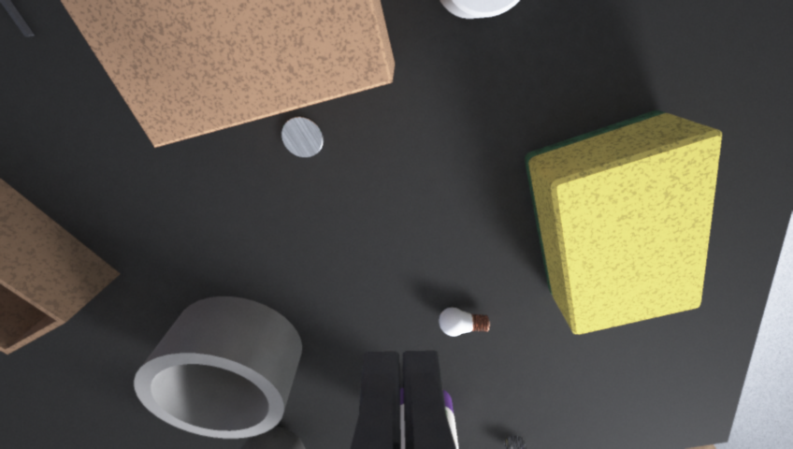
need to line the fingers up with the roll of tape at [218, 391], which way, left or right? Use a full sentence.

Aligning the TCP with the roll of tape at [218, 391] requires a shift to the left.

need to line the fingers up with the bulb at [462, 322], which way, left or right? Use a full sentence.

Aligning the TCP with the bulb at [462, 322] requires a shift to the right.

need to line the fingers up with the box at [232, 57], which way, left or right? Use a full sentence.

Aligning the TCP with the box at [232, 57] requires a shift to the left.

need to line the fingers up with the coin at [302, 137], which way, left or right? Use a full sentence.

Aligning the TCP with the coin at [302, 137] requires a shift to the left.

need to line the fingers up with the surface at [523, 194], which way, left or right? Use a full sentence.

Aligning the TCP with the surface at [523, 194] requires a shift to the right.

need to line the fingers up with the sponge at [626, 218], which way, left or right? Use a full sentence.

Aligning the TCP with the sponge at [626, 218] requires a shift to the right.

